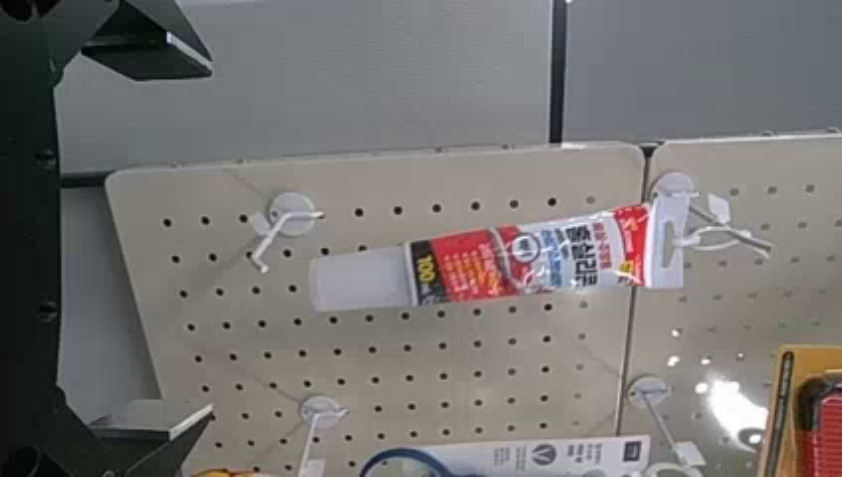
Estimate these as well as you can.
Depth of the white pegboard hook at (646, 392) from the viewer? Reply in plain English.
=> Somewhere near 14.7 inches.
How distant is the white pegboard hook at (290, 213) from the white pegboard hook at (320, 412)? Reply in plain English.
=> That's roughly 6.9 inches.
